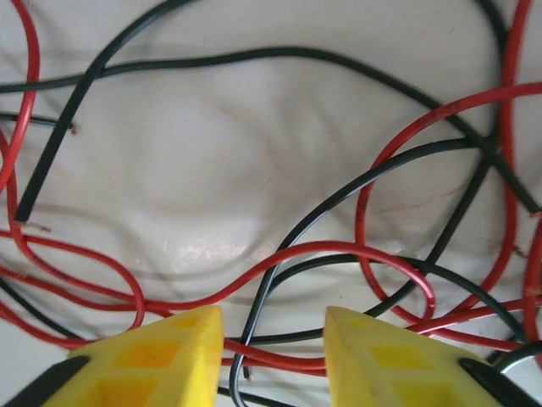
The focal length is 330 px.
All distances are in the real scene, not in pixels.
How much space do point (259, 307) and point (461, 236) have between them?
0.076 meters

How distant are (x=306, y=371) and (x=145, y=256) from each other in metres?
0.083

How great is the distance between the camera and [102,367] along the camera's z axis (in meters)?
0.061

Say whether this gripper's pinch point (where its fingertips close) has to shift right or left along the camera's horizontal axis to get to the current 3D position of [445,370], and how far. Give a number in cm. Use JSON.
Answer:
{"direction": "right", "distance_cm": 3.1}

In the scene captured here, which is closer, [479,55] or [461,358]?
[461,358]

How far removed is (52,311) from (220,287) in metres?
0.090

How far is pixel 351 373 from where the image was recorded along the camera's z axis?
0.066 metres

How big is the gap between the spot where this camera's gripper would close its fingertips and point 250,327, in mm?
43

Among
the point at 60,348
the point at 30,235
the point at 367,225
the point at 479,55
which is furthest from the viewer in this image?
the point at 60,348

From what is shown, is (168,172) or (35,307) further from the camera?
(35,307)

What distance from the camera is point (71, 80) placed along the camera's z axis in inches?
4.49

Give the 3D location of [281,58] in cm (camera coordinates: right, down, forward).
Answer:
(0.4, -4.5, 10.3)

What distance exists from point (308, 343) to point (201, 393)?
7.6 cm

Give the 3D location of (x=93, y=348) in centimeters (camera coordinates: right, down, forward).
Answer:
(-3.6, 3.0, 6.7)

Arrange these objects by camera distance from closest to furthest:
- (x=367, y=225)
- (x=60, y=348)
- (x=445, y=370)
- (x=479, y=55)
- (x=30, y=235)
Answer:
1. (x=445, y=370)
2. (x=479, y=55)
3. (x=367, y=225)
4. (x=30, y=235)
5. (x=60, y=348)

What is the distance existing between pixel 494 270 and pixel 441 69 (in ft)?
0.222

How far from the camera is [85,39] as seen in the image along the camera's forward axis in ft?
0.368

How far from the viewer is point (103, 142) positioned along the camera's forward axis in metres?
0.124

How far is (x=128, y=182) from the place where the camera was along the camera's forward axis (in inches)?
5.02

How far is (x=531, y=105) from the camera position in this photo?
0.094 m

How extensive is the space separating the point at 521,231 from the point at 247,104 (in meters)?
0.098

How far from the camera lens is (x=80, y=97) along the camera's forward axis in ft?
0.370

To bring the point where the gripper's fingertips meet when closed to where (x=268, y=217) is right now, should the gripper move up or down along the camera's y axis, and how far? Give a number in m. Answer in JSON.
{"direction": "up", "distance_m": 0.029}

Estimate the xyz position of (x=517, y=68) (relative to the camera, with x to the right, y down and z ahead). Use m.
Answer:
(0.069, -0.038, 0.092)

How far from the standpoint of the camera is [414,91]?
0.097 meters

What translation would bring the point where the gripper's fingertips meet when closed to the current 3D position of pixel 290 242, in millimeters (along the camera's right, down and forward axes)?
(6, -20, 25)
